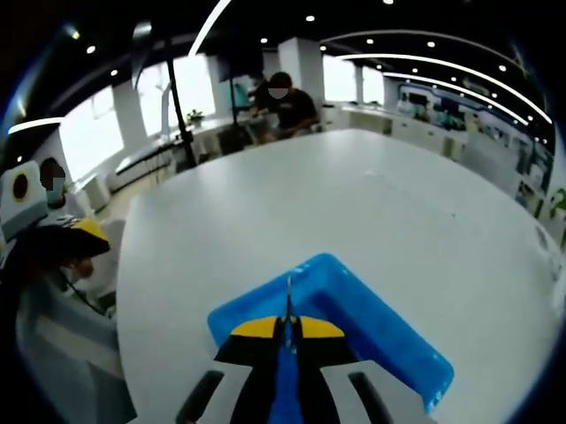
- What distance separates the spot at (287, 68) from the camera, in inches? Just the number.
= 106.9
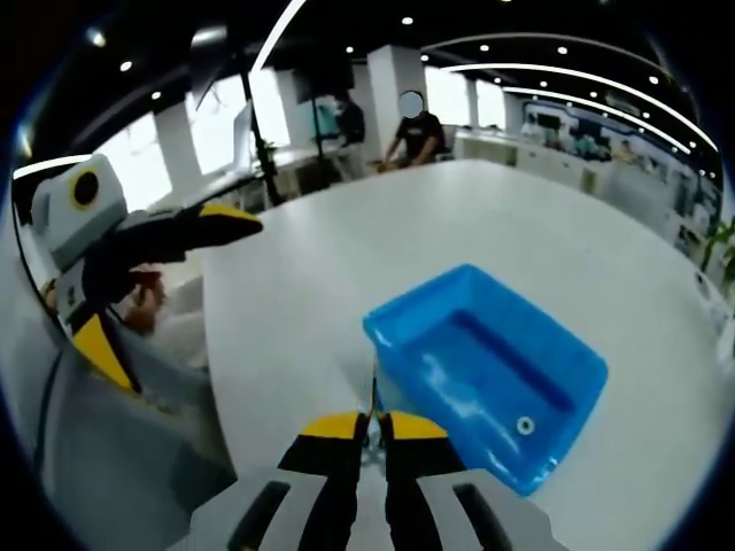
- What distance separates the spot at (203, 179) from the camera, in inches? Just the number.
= 111.3
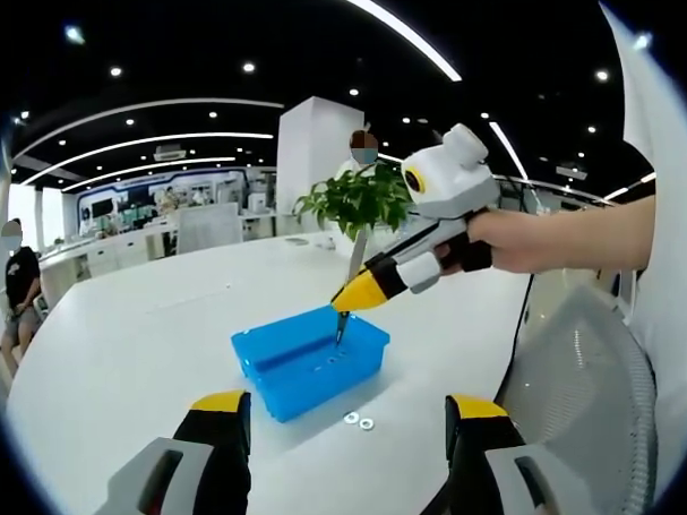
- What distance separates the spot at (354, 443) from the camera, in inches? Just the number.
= 7.1
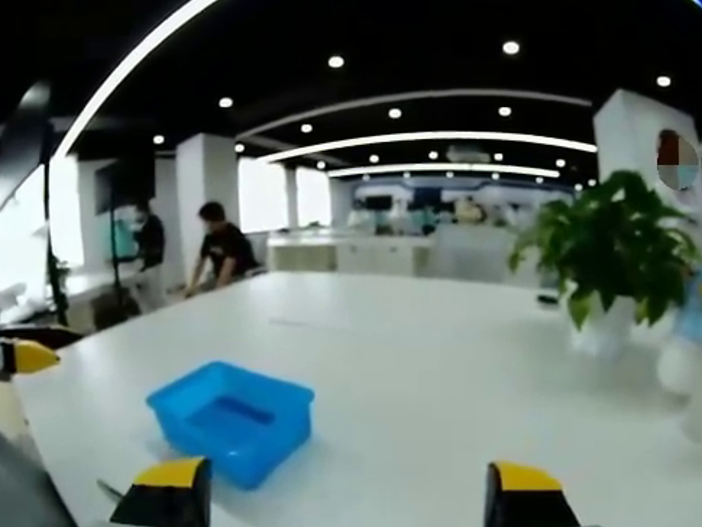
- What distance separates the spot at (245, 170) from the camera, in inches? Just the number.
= 190.3
